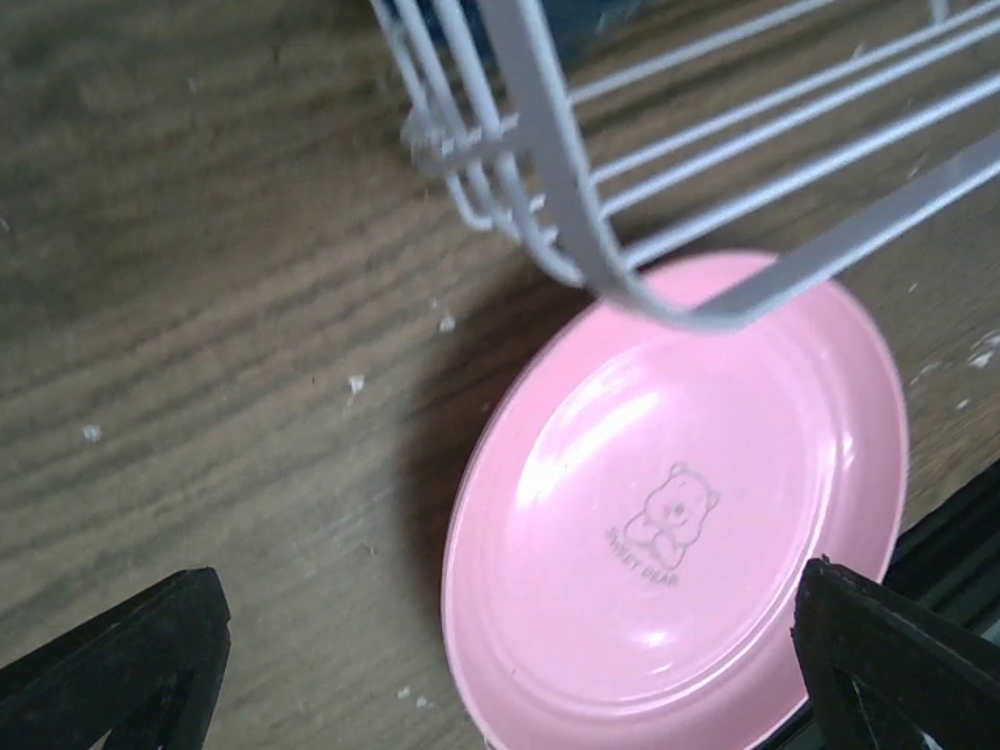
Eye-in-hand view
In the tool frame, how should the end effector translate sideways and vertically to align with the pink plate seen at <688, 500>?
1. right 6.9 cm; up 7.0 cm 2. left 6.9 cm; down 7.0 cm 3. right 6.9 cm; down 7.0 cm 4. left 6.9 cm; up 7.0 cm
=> 3. right 6.9 cm; down 7.0 cm
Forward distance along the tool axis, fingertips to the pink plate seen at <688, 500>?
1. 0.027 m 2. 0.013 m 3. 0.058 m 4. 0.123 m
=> 4. 0.123 m
